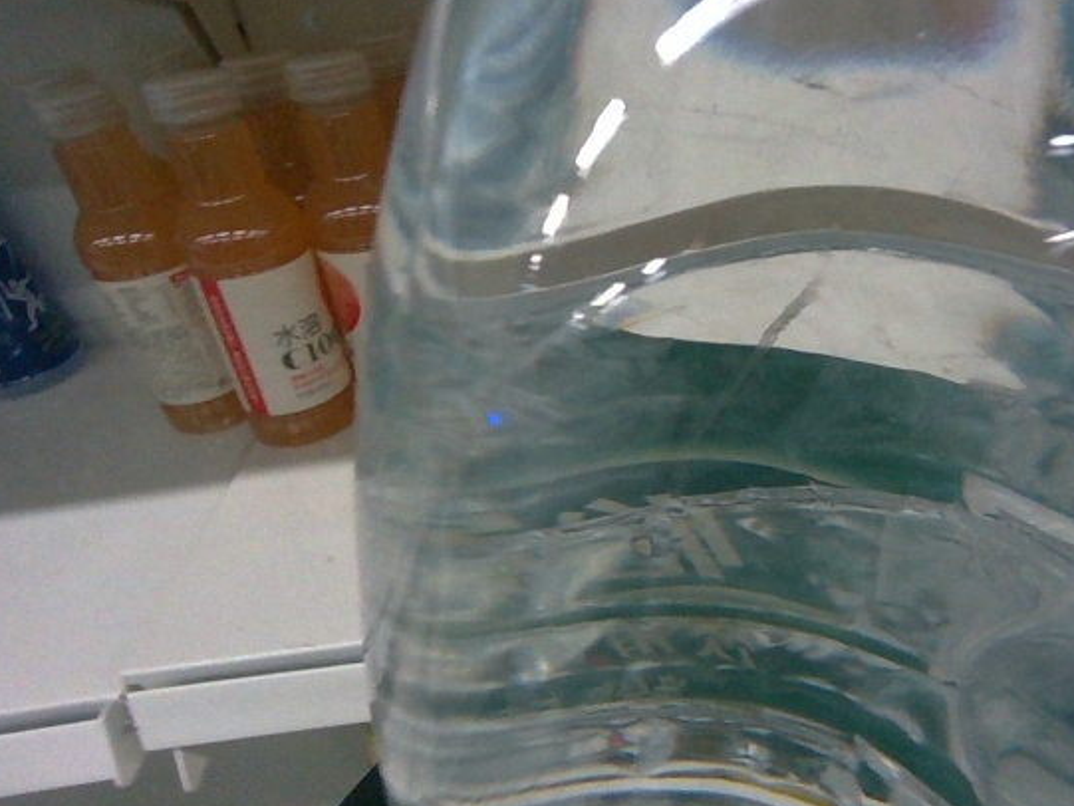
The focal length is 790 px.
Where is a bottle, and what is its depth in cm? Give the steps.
Location: (243, 231)
Edge pixels: (190, 72), (312, 439)
Apparent size = sqrt((312 - 190)^2 + (439 - 72)^2) = 387 px
Real size ≈ 19.6 cm
Distance = focal length * real size / apparent size = 790 * 19.6 / 387 = 40.0 cm
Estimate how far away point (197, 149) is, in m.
0.38
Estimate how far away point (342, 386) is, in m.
0.45
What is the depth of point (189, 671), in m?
0.32
